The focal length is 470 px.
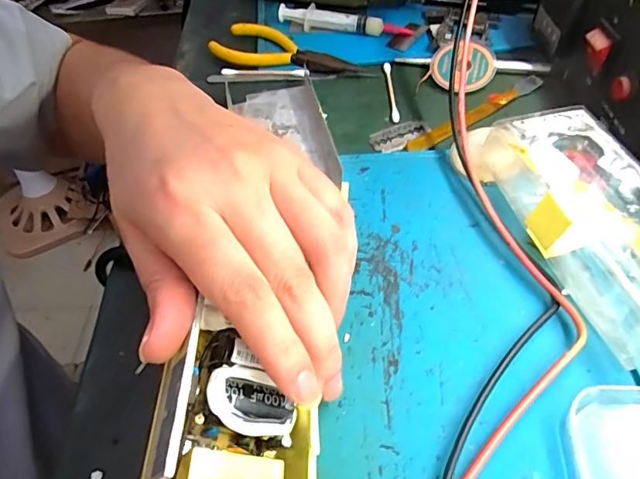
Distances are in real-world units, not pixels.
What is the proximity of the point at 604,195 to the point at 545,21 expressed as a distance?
171mm

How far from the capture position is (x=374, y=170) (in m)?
0.297

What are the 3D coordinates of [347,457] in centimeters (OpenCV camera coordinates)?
(1.1, 8.9, 19.0)

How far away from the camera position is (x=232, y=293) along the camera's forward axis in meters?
0.162

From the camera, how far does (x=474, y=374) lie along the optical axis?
0.675ft

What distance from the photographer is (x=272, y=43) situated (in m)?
0.397

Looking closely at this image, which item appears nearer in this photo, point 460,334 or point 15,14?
point 460,334

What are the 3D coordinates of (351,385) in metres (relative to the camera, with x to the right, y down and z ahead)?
(0.014, 0.065, 0.207)

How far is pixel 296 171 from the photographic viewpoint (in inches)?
7.84

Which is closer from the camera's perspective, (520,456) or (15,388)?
(520,456)

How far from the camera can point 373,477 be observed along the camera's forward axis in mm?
184

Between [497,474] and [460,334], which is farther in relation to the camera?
[460,334]

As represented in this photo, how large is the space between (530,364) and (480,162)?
0.123 metres

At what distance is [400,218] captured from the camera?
26.8 centimetres

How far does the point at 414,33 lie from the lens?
391mm

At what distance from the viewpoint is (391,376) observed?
0.209 metres

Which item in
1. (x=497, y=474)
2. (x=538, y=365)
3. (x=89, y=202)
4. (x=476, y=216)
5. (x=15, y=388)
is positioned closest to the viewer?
(x=497, y=474)

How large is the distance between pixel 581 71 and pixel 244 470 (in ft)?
1.064

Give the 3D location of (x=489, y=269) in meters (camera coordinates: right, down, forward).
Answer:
(0.088, 0.015, 0.241)

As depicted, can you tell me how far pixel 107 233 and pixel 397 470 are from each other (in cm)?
127.4

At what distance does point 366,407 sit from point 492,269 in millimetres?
98

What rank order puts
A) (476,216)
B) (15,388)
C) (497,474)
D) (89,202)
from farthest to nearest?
(89,202) > (15,388) > (476,216) > (497,474)

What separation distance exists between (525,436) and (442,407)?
0.034 meters
